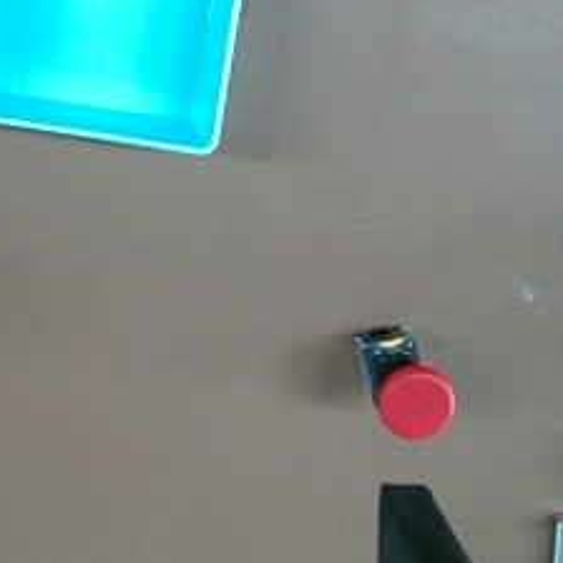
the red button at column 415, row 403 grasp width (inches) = 1.5
